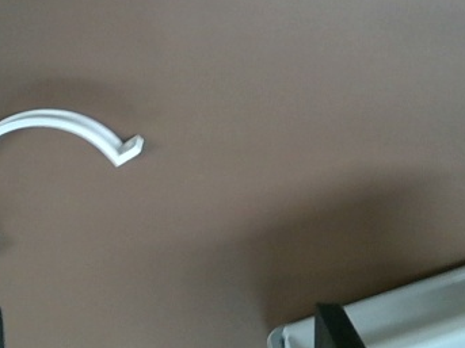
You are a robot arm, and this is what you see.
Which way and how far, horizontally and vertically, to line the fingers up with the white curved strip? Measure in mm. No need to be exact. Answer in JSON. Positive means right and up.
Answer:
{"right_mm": -57, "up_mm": 5}
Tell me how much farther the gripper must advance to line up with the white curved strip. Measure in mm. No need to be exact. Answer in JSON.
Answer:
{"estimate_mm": 304}
